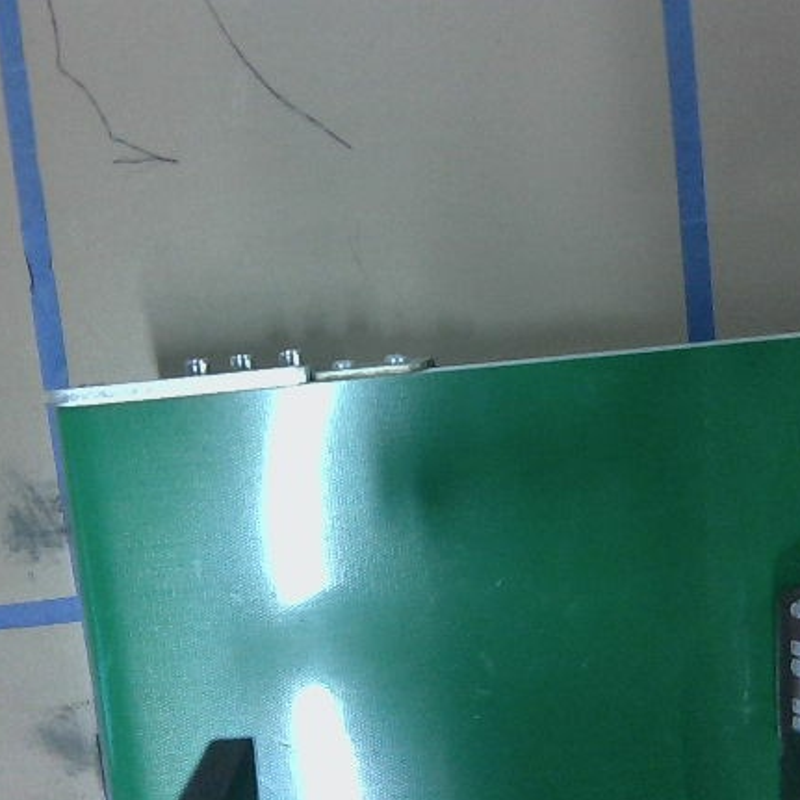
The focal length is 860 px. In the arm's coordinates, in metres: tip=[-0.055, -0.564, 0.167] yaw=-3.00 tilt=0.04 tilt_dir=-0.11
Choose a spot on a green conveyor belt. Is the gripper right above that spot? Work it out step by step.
Green conveyor belt: at (474, 593)
Where the gripper would land: (500, 605)
Error right in the picture ≈ -0.009 m
Error up in the picture ≈ 0.003 m
Picture right, in the arm's axes = (cos(yaw), sin(yaw)) = (cos(-3.00), sin(-3.00)) = (-0.990, -0.141)
Picture up, in the arm's axes = (-sin(yaw), cos(yaw)) = (0.141, -0.990)
Move = error right × picture right + error up × picture up = -0.009 × (-0.990, -0.141) + 0.003 × (0.141, -0.990) = (0.009, -0.002) m
Target = tip + move = (-0.055, -0.564) + (0.009, -0.002) = (-0.046, -0.566) m
Distance to move = √(0.009² + (-0.002)²) = 0.009 m
Lined up (within 0.02 m)? 0.009 < 0.02, so yes
